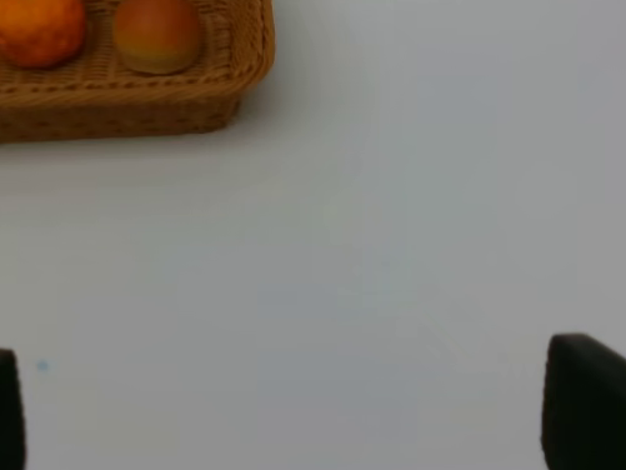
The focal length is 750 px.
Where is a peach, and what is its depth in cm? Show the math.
Pixel: (159, 30)
Opposite edges: (113, 30), (205, 30)
Size in the image = 205 - 113 = 92 px
Physical size ≈ 6.9 cm
Depth = focal length · physical size / size in the image = 750 · 6.9 / 92 = 56.2 cm
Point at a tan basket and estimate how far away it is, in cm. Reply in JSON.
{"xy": [260, 9], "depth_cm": 54.1}
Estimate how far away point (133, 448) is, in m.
0.392
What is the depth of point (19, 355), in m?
0.433
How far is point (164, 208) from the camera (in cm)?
50.3
